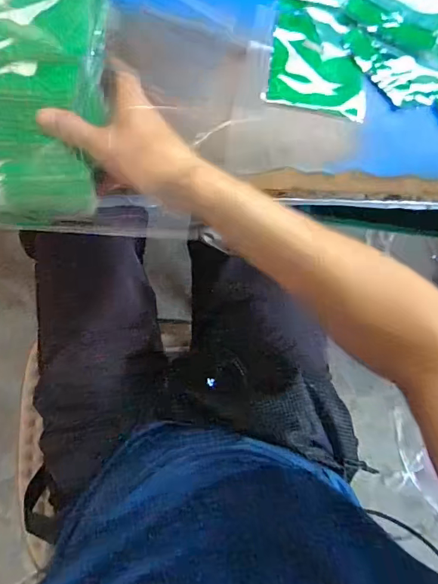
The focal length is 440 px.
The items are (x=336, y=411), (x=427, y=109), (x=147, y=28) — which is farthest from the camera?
(x=336, y=411)

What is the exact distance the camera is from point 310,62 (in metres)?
0.457

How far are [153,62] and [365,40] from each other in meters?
0.231

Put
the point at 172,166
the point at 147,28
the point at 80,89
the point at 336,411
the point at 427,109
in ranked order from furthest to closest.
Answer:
the point at 336,411, the point at 427,109, the point at 147,28, the point at 80,89, the point at 172,166

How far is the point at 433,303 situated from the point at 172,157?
0.723 feet

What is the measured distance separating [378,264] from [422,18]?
314 mm

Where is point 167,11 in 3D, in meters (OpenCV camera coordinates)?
(-0.053, -0.288, 0.419)

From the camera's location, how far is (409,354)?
33.9 centimetres

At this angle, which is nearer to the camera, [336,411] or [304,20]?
[304,20]

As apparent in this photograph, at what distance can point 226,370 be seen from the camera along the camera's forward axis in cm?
53.5

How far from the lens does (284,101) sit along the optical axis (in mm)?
443

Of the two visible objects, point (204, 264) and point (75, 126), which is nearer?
point (75, 126)

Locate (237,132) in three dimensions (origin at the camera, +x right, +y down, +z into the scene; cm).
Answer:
(1.8, -16.1, 42.6)

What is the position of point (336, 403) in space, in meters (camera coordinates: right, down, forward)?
(0.135, 0.124, 0.543)

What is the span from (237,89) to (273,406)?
344 millimetres

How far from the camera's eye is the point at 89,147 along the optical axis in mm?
335

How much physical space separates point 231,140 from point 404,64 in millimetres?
213

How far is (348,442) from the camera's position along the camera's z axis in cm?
54.5

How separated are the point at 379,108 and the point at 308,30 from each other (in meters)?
0.114

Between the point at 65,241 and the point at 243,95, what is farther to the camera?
the point at 65,241

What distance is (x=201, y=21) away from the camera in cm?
42.5

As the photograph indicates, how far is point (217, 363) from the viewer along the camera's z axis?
0.539m

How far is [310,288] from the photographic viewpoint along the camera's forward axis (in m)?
0.360
